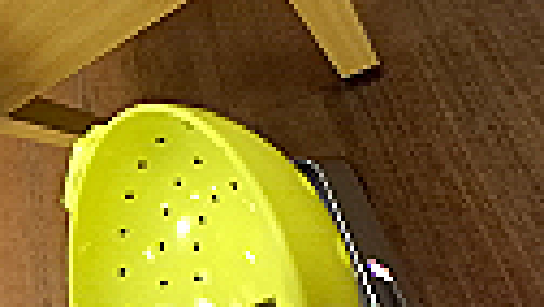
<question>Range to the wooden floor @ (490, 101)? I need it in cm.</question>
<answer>75.9 centimetres</answer>
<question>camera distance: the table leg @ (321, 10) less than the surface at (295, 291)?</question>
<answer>No</answer>
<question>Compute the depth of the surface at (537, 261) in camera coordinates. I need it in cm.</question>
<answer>69.8 centimetres</answer>
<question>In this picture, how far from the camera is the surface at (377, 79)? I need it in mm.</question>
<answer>864 millimetres</answer>
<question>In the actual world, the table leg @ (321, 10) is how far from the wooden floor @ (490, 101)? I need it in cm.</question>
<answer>37.7 centimetres</answer>
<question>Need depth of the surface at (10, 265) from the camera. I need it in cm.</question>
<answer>149.1 centimetres</answer>
